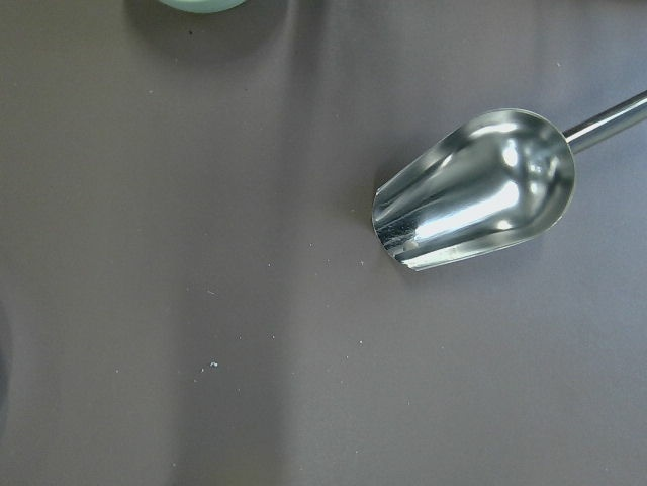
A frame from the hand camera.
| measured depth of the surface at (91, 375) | 378mm |
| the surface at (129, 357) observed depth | 378mm |
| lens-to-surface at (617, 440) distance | 368mm |
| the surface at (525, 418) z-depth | 370mm |
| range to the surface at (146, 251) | 380mm |
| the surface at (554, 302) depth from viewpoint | 372mm |
